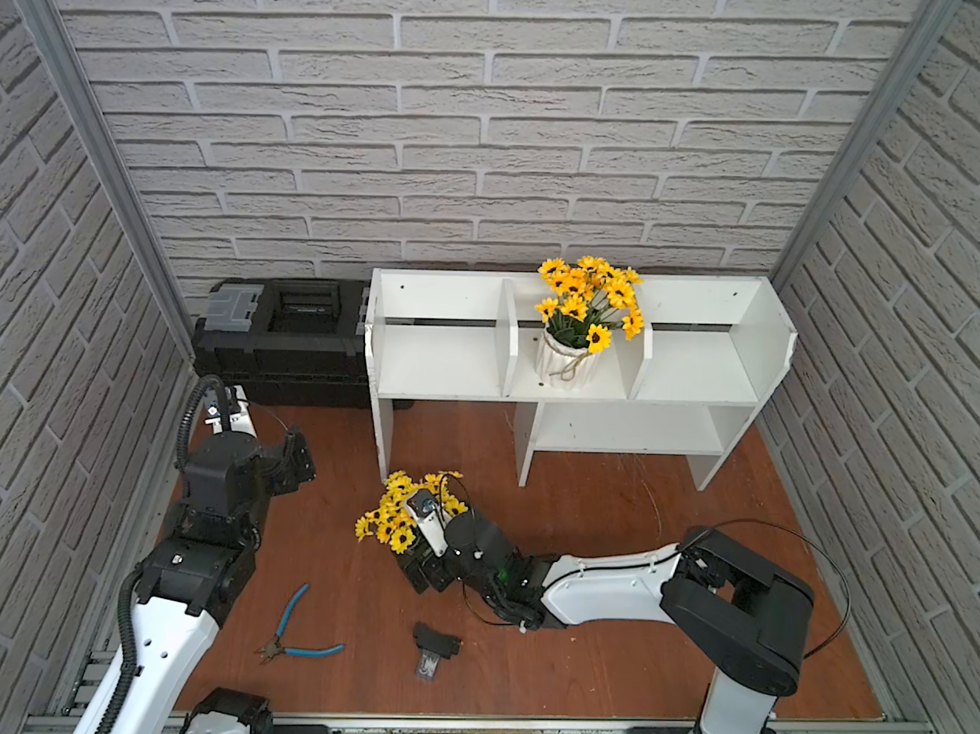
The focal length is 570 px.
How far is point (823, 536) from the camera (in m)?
1.002
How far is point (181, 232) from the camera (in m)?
1.068
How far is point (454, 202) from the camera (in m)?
1.014
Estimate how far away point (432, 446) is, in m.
1.070
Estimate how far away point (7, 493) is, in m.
0.732
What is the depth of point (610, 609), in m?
0.581
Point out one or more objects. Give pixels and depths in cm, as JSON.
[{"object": "small black gadget", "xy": [433, 648], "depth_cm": 83.5}, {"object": "black plastic toolbox", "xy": [271, 342], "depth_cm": 101.6}, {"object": "blue handled pliers", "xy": [276, 649], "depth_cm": 84.0}, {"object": "white wooden shelf unit", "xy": [707, 350], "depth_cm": 90.2}]
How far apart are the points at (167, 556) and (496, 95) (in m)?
0.782
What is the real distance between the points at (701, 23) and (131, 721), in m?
1.043
